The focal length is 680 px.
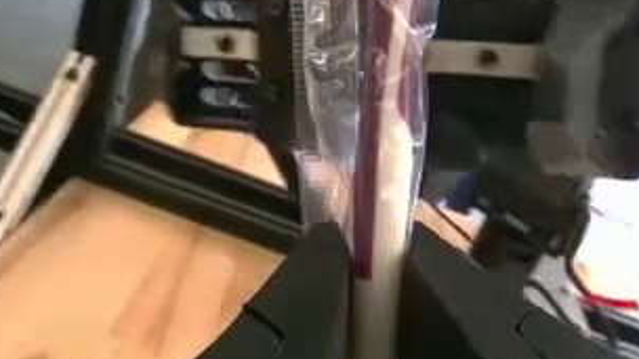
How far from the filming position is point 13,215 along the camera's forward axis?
482mm

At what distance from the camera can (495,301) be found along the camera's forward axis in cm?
7.9

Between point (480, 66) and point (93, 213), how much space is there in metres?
0.406

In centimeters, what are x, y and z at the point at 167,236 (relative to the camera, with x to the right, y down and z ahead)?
(-11.9, 4.4, 53.8)

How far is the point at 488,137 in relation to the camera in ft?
0.686

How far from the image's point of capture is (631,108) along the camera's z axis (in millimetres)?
176

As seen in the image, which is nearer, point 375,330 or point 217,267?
point 375,330

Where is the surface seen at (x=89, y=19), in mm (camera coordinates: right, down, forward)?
(-170, -118, 501)

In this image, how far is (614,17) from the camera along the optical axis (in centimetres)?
16.7

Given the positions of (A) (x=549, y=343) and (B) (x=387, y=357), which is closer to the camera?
(A) (x=549, y=343)

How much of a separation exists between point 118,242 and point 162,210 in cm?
6.0

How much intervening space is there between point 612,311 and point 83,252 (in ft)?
1.461

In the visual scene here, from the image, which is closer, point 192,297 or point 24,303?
point 24,303

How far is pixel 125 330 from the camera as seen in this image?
438 millimetres

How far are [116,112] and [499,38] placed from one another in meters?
0.410

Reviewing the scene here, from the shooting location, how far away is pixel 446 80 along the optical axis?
0.663 feet

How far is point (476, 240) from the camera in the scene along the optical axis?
571 mm
